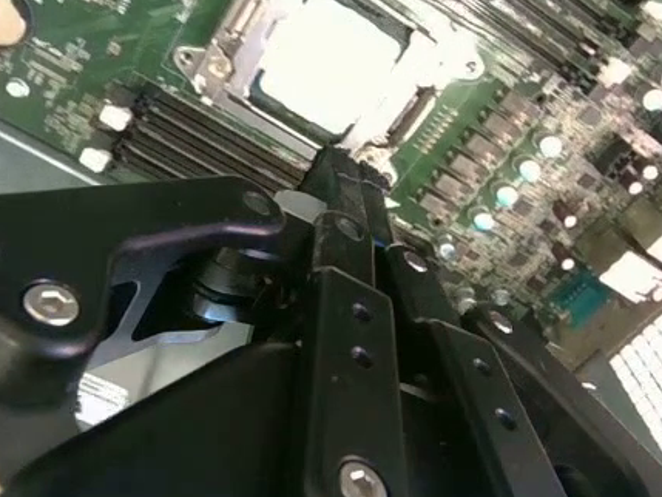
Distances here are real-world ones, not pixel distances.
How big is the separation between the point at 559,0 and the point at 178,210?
0.605 feet

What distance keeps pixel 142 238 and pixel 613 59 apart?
0.193 m

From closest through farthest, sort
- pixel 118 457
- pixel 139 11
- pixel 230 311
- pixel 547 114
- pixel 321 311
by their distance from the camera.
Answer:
pixel 118 457 → pixel 321 311 → pixel 230 311 → pixel 139 11 → pixel 547 114

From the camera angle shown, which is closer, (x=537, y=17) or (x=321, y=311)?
(x=321, y=311)

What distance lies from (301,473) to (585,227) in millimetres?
242

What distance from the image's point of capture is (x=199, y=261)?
10.4 cm

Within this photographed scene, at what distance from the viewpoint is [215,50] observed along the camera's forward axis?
224 mm

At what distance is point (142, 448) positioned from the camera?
6.3cm

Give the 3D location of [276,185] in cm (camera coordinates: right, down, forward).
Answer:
(-2.3, -2.7, 25.9)

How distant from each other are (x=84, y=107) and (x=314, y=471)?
217mm

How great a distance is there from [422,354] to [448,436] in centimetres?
1.8

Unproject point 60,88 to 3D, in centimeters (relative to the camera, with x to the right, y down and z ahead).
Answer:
(-10.7, -6.3, 23.5)

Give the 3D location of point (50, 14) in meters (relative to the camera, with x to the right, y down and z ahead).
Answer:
(-0.106, -0.088, 0.220)

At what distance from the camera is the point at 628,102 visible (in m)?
0.244

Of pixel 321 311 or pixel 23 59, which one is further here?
pixel 23 59

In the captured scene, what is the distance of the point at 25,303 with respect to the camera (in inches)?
2.63

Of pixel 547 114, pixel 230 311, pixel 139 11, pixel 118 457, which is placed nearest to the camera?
pixel 118 457

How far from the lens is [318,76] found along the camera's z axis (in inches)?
8.95

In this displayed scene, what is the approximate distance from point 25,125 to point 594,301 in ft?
0.847

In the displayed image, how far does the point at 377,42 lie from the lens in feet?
0.725

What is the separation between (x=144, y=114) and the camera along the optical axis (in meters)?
0.234

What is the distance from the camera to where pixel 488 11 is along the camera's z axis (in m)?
0.223

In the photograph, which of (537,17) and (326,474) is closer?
(326,474)
